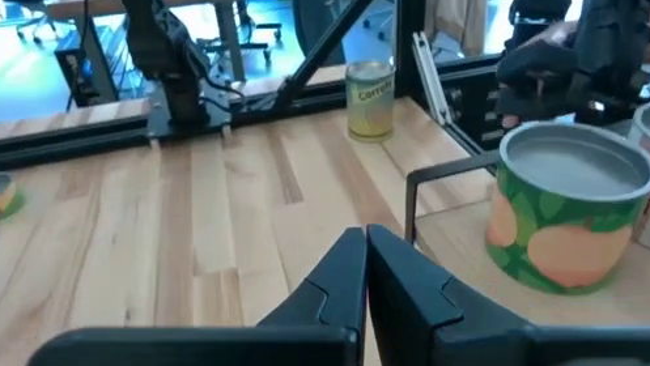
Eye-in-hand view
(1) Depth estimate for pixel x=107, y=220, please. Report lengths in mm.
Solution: Approx. 498 mm.
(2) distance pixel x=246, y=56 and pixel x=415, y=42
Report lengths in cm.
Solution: Approx. 277.5 cm.
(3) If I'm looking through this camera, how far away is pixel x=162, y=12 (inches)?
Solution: Approx. 21.2 in.
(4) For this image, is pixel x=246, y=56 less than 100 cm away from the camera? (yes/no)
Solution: No.
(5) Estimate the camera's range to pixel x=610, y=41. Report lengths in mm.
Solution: Approx. 315 mm.
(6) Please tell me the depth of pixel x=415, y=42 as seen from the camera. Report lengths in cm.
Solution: Approx. 64.9 cm.
